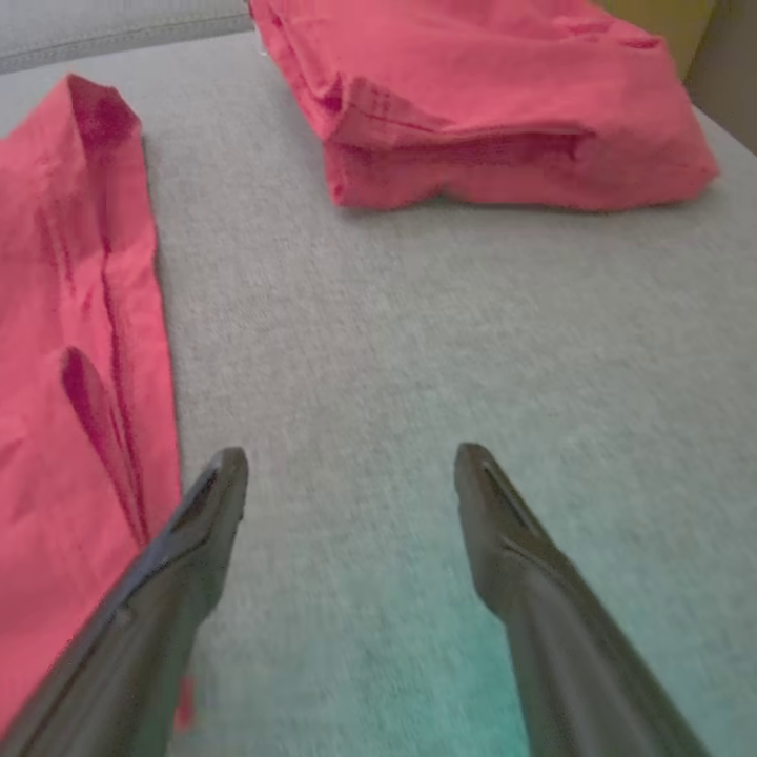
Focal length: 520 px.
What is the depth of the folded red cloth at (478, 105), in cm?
19.2
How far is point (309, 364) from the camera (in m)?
0.155
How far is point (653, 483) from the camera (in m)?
0.136
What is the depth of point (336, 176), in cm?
18.5
